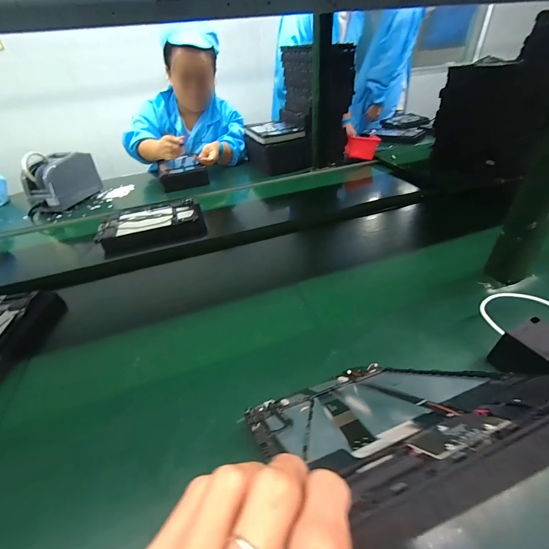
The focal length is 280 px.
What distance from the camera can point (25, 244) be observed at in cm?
132.4

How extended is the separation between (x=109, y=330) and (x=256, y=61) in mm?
2160

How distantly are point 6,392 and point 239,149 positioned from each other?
99.7 cm

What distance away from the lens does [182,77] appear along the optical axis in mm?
960

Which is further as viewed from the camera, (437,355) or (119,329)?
(119,329)

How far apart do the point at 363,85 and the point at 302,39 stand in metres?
0.888

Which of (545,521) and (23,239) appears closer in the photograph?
(545,521)

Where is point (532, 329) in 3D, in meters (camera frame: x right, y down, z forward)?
(0.303, 0.065, 0.329)

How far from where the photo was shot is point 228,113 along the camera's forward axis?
1.090 metres

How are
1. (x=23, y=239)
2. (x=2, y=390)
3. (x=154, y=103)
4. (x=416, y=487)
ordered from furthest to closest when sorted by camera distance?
(x=23, y=239) → (x=154, y=103) → (x=2, y=390) → (x=416, y=487)

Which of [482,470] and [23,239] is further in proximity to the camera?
[23,239]

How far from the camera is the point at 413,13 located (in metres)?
1.522

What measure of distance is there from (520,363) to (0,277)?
1.796 m

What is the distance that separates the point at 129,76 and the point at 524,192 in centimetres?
258.4

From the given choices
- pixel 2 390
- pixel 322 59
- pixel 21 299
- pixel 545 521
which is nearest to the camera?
pixel 545 521

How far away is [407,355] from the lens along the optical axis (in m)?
0.402

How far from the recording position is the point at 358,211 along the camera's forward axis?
1.126 m

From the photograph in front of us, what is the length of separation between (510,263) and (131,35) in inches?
101.87

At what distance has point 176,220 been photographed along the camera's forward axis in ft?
2.338

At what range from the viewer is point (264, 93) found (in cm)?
214.7

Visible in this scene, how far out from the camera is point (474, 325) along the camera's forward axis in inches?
15.33

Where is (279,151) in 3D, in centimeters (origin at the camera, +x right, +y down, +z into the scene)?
(1.8, -42.0, 95.5)

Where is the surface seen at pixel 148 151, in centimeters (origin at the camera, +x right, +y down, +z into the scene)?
(-45.2, -43.9, 100.3)
